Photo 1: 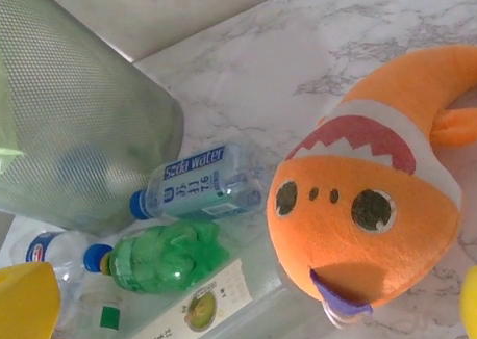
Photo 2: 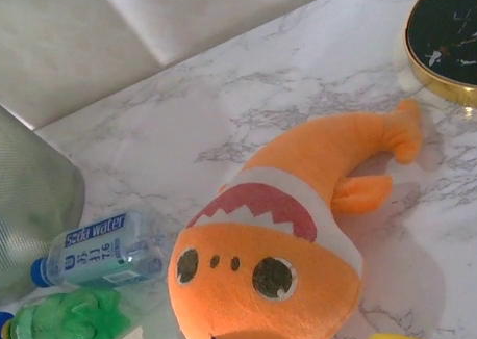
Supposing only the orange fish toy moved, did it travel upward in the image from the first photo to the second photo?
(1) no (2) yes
1
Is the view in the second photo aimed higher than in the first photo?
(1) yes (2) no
1
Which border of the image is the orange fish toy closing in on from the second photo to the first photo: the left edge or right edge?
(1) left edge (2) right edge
2
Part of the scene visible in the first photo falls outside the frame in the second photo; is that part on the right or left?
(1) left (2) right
1
